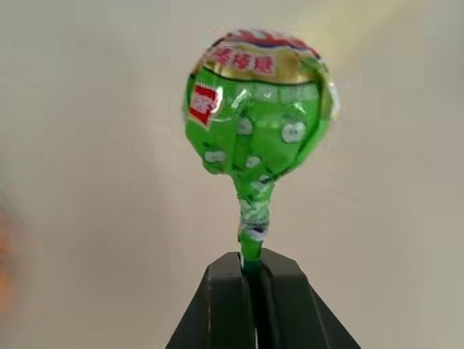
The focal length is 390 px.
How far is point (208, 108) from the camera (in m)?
0.079
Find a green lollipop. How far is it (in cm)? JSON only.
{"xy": [258, 113], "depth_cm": 7.6}
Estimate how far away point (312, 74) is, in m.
0.078
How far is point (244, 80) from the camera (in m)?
0.076
